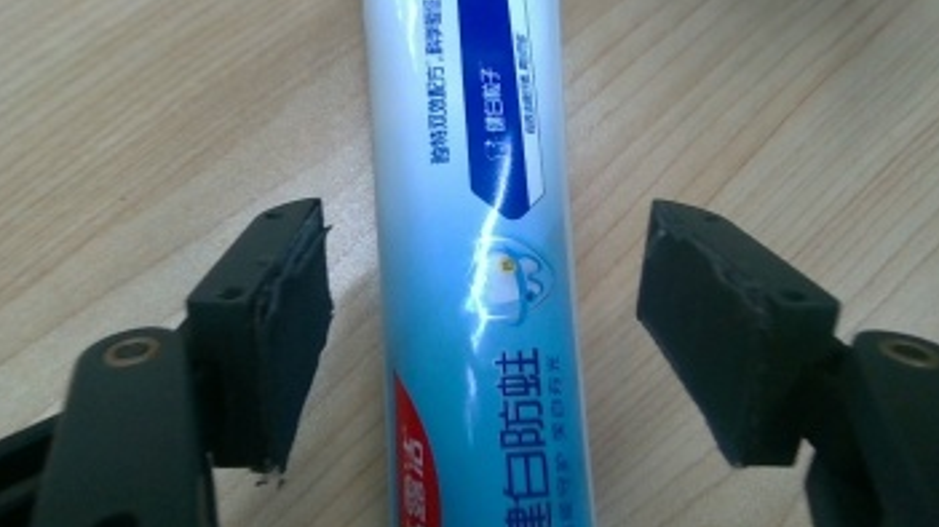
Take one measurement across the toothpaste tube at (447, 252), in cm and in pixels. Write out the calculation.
True size ≈ 3.6 cm
Edge pixels: (379, 256), (569, 246)
Size in pixels = sqrt((569 - 379)^2 + (256 - 246)^2) = 190 px
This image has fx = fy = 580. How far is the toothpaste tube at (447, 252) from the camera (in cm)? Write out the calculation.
Depth = focal length * true size / size in pixels = 580 * 3.6 / 190 = 11.0 cm
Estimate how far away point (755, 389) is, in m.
0.07
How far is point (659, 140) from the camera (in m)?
0.15
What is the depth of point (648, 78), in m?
0.15
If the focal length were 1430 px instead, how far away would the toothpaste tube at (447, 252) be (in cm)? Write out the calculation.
Depth = focal length * true size / size in pixels = 1430 * 3.6 / 190 = 27.1 cm
